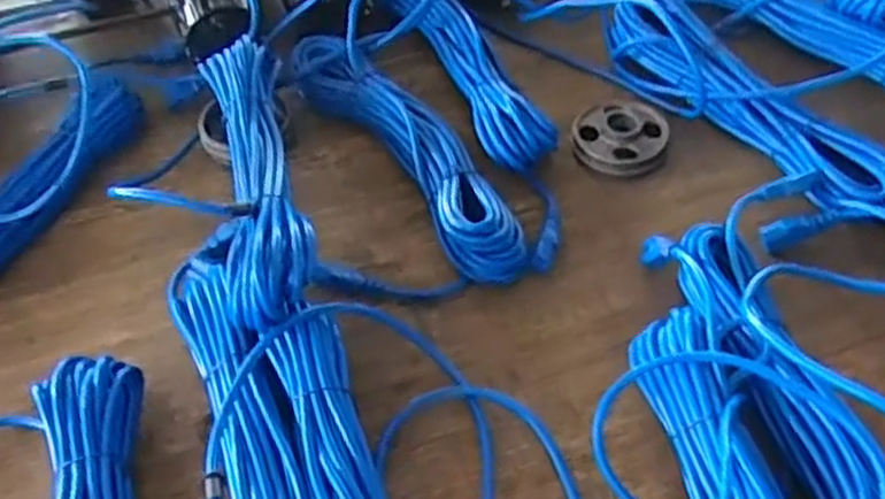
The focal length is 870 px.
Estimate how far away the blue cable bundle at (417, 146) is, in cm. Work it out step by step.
Opposite edges: (310, 36), (519, 276)
True size ≈ 29.8 cm
Size in the image = sqrt((519 - 310)^2 + (276 - 36)^2) = 318 px
Distance from the camera = focal length * true size / size in the image = 870 * 29.8 / 318 = 81.5 cm
